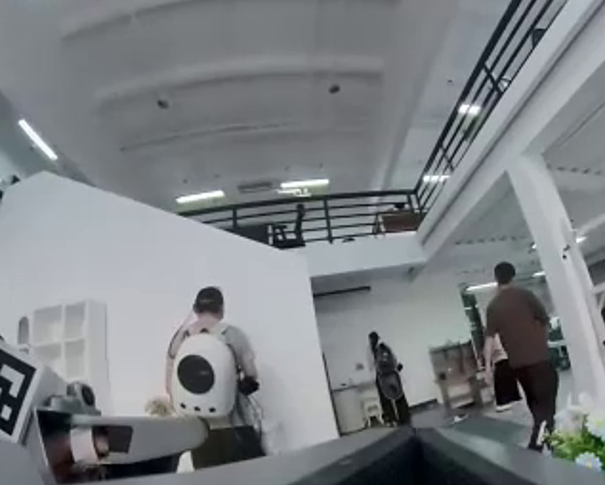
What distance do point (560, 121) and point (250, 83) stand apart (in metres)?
5.509

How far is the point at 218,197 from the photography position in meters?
8.417

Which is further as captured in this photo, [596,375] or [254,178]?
[254,178]

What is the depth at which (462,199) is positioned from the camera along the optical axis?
110.67 inches

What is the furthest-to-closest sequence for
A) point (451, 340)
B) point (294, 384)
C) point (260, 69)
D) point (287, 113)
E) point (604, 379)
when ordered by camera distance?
point (287, 113) > point (260, 69) > point (451, 340) > point (294, 384) > point (604, 379)

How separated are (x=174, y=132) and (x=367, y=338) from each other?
5.983 metres

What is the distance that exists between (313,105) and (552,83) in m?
5.302

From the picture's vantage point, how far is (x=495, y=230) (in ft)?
12.355

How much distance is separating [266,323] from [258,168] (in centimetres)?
602.2

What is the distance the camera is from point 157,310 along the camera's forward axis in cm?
256.1

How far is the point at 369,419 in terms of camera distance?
412.4 centimetres

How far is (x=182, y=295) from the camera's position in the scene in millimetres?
2612

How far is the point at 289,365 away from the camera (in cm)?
230.8

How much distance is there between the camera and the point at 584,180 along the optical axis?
2.287 metres

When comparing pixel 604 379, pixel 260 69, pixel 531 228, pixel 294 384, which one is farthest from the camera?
pixel 260 69

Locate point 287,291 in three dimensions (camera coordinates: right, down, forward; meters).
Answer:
(-0.140, 0.417, 2.587)

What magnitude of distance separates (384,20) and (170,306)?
5.294 metres

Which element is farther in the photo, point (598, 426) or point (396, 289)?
point (396, 289)

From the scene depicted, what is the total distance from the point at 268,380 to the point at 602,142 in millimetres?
3911

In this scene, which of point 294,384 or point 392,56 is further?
point 392,56

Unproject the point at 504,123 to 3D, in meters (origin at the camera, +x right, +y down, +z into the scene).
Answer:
(1.531, -1.053, 1.898)

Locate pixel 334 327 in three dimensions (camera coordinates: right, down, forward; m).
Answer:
(0.515, 1.479, 4.984)

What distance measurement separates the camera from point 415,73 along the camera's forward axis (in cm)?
407.1
